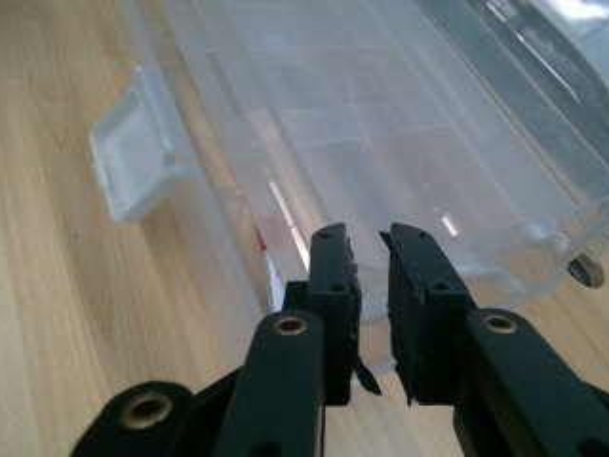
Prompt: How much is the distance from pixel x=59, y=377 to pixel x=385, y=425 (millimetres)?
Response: 183

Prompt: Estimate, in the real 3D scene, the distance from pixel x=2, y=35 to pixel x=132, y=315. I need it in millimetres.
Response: 266

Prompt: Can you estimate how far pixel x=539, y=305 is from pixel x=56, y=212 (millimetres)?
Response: 369

